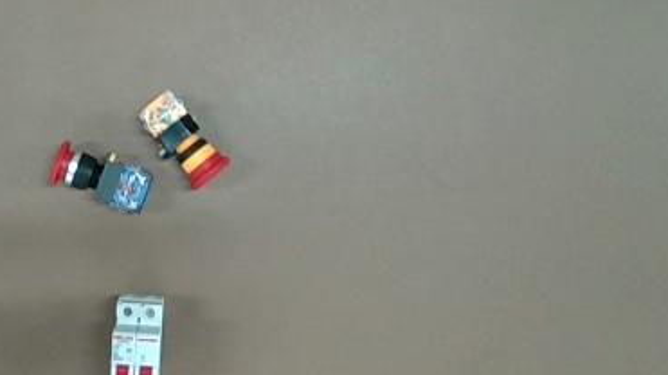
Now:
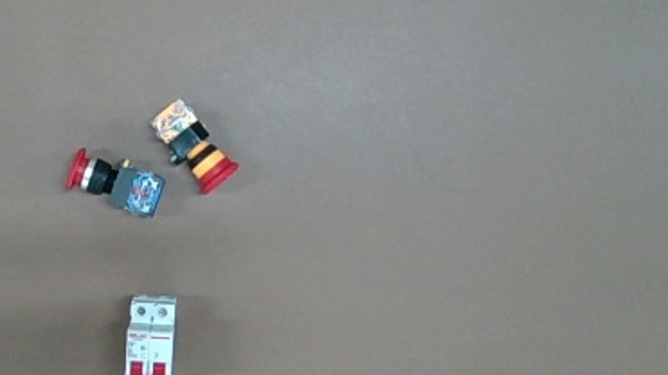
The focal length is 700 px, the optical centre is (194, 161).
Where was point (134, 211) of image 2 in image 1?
[120, 208]
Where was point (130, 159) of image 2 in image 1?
[117, 153]
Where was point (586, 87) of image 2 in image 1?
[589, 81]
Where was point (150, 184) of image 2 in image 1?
[137, 179]
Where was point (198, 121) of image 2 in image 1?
[188, 114]
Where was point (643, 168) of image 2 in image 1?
[647, 165]
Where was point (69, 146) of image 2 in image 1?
[53, 139]
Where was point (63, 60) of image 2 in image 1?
[47, 49]
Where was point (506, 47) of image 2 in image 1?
[508, 39]
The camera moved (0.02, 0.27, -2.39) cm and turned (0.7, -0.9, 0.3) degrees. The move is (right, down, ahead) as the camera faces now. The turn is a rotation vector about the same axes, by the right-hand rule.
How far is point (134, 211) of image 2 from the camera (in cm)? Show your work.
In image 1: (120, 208)
Lens distortion: small
With the camera's turn undone = (120, 208) rotated by (-0.7, 0.9, -0.3) degrees = (131, 217)
Shift in y = 217 − 211 = 6 px, too small to triangulate
Depth by eye ≈ 57.4 cm
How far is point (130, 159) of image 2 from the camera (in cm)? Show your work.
In image 1: (117, 153)
Lens distortion: small
With the camera's turn undone = (117, 153) rotated by (-0.7, 0.9, -0.3) degrees = (128, 162)
Shift in y = 162 − 159 = 3 px, too small to triangulate
Depth by eye ≈ 60.0 cm
